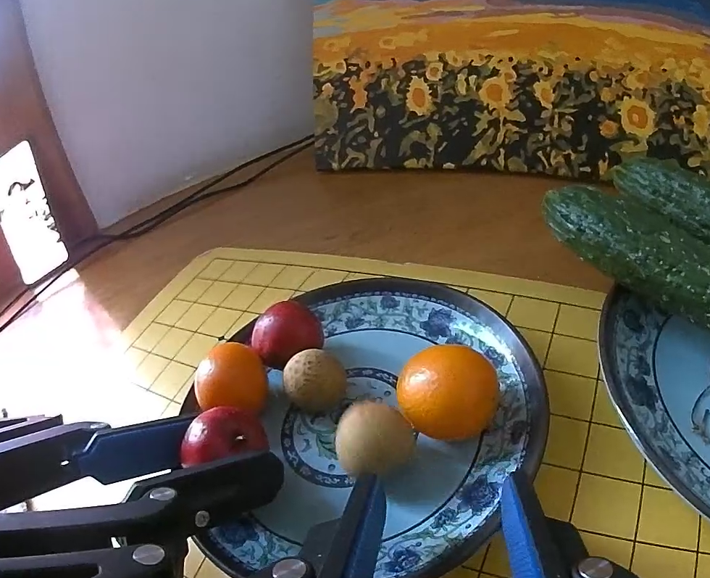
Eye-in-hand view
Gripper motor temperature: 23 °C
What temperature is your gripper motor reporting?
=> My gripper motor is reporting a temperature of 23 °C.
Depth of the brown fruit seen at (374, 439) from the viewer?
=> Along the camera's viewing axis, the brown fruit seen at (374, 439) is 0.14 m out.
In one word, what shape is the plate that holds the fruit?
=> Round
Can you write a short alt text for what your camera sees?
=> Robot grippers reach toward a patterned plate of assorted fruit on a yellow grid mat, with a sunflower picture in the background.
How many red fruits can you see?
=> Two red fruits.
